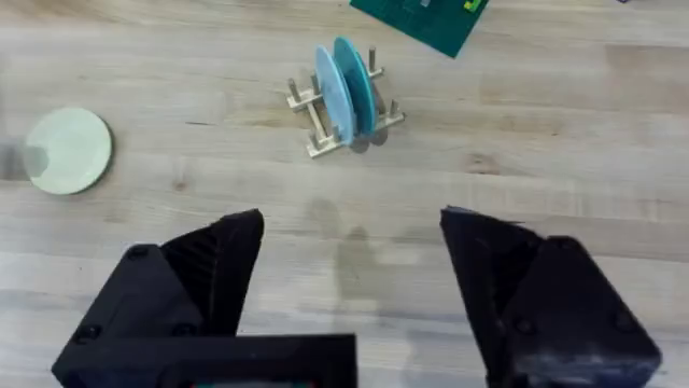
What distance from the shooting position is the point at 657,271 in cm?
46.1

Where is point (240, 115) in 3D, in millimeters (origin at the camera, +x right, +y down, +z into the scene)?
(-141, -95, 513)

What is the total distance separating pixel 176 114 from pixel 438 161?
34.6cm

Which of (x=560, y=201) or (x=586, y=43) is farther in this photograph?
(x=586, y=43)

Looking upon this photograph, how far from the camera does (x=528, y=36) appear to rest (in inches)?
20.33

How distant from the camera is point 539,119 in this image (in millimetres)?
497

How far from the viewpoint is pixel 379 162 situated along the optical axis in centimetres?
49.6

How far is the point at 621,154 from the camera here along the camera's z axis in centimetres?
48.6

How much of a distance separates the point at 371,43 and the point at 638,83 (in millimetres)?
344

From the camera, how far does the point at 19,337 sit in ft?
1.568

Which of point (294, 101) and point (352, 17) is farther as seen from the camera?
point (352, 17)

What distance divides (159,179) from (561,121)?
0.514 metres

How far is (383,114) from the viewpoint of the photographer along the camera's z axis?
49.2 cm

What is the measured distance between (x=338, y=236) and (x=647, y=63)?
0.453 meters

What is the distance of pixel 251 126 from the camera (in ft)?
1.674

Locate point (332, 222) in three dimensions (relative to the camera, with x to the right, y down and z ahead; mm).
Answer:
(-21, 42, 486)

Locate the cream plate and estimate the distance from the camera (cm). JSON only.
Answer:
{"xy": [68, 150], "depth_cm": 51.1}

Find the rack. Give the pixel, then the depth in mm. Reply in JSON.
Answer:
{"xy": [326, 144], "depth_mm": 487}
